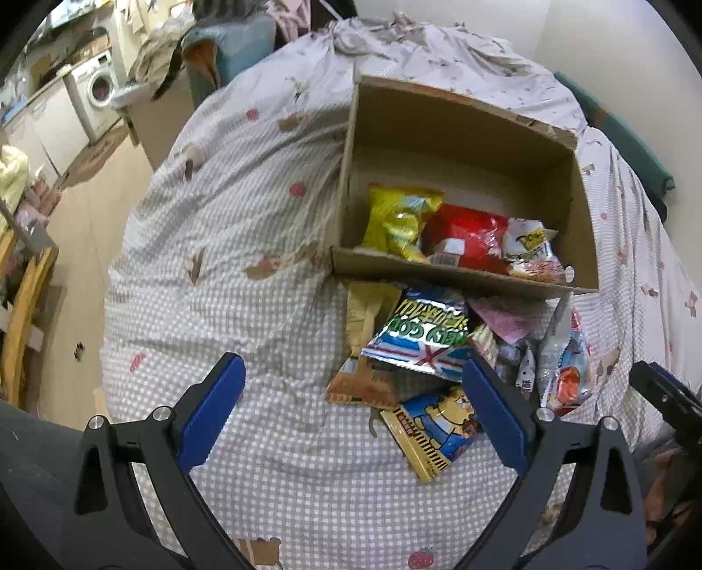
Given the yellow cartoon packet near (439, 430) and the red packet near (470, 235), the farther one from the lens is the red packet.
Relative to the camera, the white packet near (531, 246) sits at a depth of 25.4 centimeters.
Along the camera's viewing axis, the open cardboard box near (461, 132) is 26.1 centimeters out.
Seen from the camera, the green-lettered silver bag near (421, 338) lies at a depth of 19.3 centimeters.
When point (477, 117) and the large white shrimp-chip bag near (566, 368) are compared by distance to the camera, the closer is the large white shrimp-chip bag near (566, 368).
